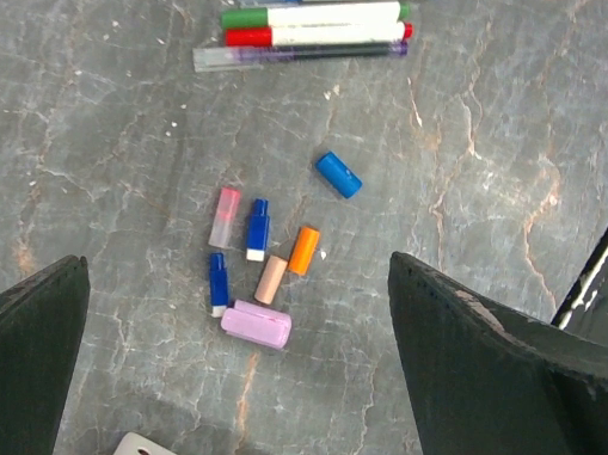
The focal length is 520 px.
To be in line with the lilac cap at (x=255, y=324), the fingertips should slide 1.0 centimeters right.
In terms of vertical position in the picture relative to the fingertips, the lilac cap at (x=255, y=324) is further down.
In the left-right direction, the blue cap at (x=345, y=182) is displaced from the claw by 6.9 centimeters right.
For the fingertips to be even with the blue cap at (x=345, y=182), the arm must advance 14.0 centimeters.
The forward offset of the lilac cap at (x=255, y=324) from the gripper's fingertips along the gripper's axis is 6.9 centimeters.
